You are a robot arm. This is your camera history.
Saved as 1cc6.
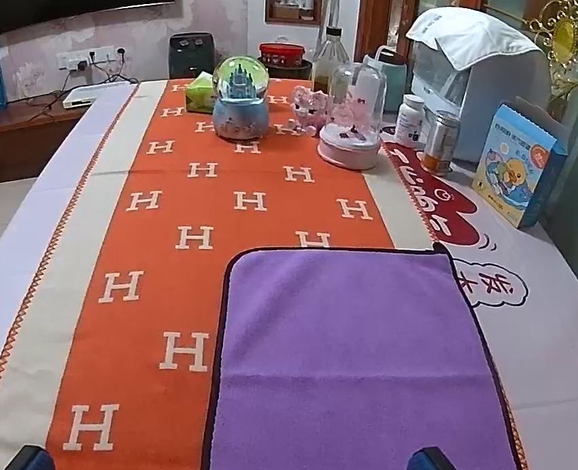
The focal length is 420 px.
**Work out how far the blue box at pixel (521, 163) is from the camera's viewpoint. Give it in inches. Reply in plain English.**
The blue box at pixel (521, 163) sits about 24.0 inches away.

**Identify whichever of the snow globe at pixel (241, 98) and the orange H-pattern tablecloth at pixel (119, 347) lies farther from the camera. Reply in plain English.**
The snow globe is the farther one.

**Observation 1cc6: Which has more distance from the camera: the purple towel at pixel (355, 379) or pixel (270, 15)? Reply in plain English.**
Pixel (270, 15).

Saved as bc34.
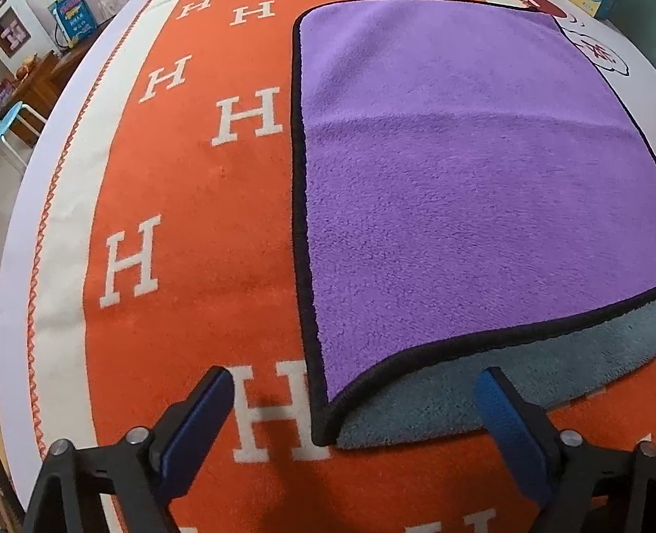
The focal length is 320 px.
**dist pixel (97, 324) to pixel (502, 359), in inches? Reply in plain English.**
Somewhere around 8.3 inches.

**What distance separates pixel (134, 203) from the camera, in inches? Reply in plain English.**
The depth is 6.8 inches.

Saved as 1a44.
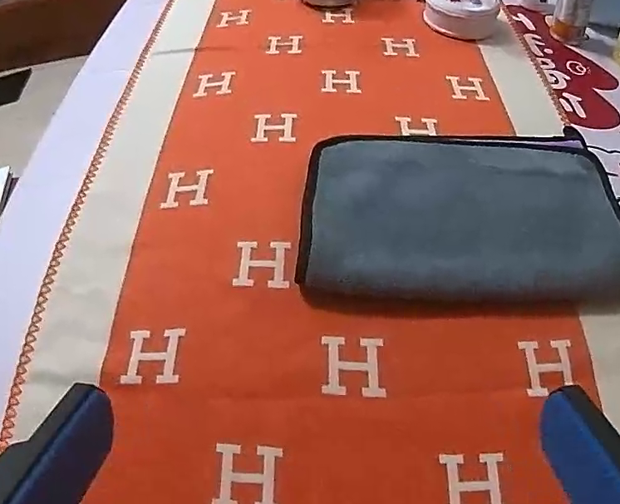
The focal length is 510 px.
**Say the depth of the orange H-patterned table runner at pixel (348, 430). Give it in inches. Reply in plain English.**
I'd estimate 13.1 inches.

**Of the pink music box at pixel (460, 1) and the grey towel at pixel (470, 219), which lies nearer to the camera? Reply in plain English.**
The grey towel is closest.

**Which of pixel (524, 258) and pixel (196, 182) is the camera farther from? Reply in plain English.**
Farther: pixel (196, 182)

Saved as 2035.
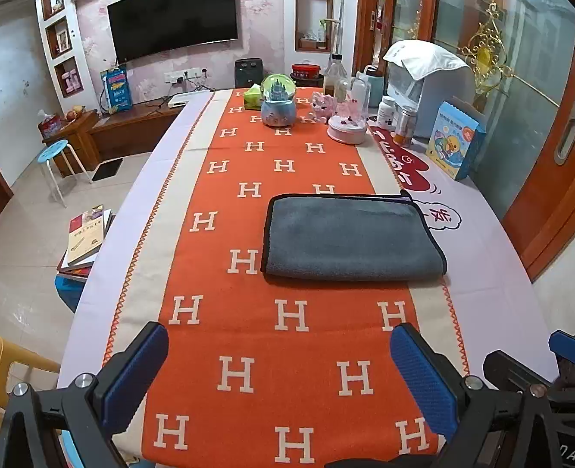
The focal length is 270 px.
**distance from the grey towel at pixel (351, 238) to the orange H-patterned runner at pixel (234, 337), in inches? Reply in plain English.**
~9.5 inches

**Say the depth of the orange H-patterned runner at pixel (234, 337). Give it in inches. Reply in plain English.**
12.9 inches, roughly.

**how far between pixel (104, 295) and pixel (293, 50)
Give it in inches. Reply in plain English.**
Roughly 85.7 inches.

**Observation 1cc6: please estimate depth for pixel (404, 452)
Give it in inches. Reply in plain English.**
It's about 12.5 inches away.

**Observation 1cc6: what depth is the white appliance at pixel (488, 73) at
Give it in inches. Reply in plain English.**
Roughly 26.1 inches.

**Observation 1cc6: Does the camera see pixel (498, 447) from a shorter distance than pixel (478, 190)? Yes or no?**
Yes.

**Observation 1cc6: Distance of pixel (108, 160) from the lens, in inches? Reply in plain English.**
26.6 inches or so.

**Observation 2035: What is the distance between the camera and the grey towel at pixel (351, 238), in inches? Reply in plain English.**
Roughly 16.9 inches.

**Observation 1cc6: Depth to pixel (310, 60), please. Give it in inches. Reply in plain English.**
79.6 inches from the camera.

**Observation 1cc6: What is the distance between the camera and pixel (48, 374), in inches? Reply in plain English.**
Depth: 13.4 inches.

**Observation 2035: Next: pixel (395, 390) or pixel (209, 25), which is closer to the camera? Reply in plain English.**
Closer: pixel (395, 390)

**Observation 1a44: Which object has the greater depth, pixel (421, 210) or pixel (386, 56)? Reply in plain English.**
Pixel (386, 56) is further.

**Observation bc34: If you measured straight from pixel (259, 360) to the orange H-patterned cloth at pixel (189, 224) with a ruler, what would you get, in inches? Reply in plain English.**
Roughly 3.3 inches in a straight line.

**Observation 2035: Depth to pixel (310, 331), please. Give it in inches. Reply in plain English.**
Maybe 13.2 inches.

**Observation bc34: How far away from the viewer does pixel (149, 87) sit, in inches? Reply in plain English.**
Estimated at 8.5 inches.

